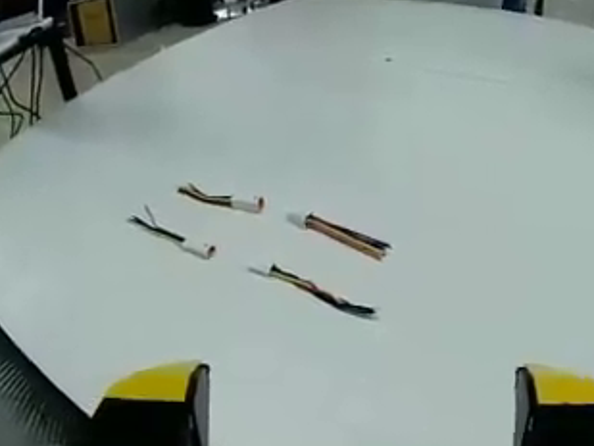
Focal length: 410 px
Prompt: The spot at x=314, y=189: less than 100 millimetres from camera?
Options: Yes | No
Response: No

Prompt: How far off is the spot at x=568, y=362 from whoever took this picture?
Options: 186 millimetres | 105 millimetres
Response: 186 millimetres

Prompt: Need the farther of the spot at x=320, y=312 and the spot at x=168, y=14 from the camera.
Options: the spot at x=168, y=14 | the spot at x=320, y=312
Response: the spot at x=168, y=14

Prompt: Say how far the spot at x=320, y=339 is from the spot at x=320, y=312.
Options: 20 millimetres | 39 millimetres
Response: 20 millimetres

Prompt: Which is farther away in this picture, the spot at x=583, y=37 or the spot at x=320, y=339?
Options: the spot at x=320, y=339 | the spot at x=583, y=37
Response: the spot at x=583, y=37

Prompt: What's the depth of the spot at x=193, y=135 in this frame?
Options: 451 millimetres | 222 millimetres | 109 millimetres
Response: 451 millimetres

